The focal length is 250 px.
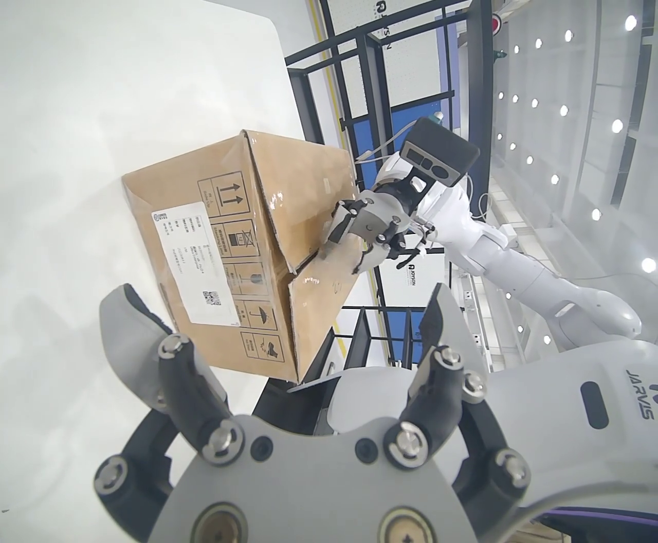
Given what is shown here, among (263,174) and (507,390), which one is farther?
(507,390)

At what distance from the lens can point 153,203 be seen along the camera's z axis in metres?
0.239

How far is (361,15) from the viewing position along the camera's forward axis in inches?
83.55

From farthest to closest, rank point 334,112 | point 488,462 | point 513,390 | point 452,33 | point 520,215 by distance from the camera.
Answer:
point 520,215 > point 334,112 > point 452,33 > point 513,390 > point 488,462

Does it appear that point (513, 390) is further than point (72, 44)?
Yes

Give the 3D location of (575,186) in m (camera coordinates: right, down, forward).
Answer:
(4.364, -1.497, 3.786)

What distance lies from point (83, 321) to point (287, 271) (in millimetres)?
193

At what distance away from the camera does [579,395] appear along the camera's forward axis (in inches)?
12.46

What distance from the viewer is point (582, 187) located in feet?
11.768

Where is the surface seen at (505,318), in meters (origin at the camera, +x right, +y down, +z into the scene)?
(3.117, 0.690, 3.910)

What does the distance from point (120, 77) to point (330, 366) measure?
2.181 metres

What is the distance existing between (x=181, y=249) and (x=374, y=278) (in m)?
3.506

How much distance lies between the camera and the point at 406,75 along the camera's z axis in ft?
7.371

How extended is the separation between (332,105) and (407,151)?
2.882 m

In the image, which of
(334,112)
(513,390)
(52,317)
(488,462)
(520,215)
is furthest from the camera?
(520,215)

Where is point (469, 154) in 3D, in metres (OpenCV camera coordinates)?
(0.141, -0.111, 0.217)

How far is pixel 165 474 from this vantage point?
0.071 meters

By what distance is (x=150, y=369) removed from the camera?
75 millimetres

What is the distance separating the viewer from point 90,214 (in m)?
0.221

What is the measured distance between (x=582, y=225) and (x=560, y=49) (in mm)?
2700

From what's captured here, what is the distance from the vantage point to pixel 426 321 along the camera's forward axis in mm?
114

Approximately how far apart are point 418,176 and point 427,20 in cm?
279.9

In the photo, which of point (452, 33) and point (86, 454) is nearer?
point (86, 454)
